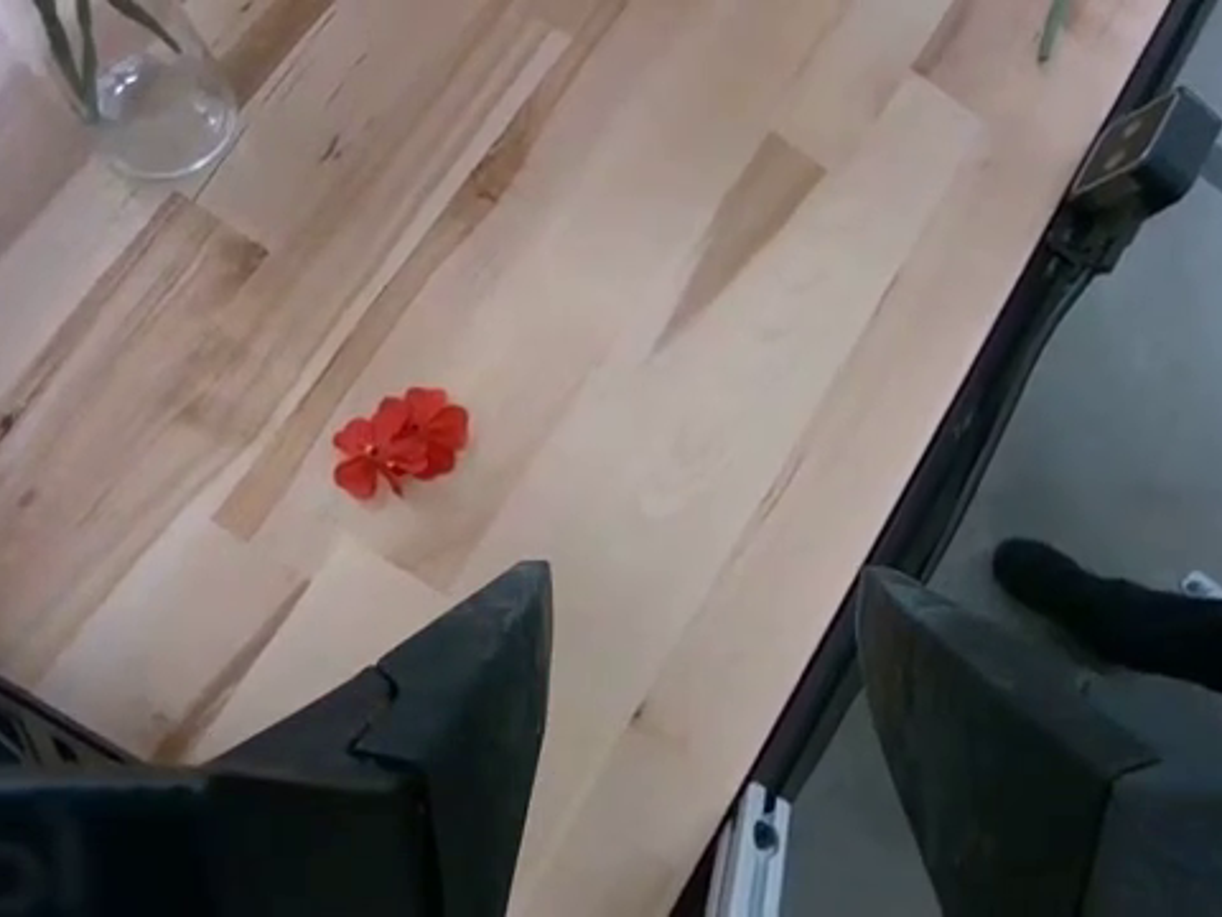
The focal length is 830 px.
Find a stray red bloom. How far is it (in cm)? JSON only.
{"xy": [400, 444], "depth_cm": 31.5}
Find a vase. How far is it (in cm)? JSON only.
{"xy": [136, 75], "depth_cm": 32.3}
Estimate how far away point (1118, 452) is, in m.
1.32
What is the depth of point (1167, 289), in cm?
138.2
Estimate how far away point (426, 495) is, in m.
0.32
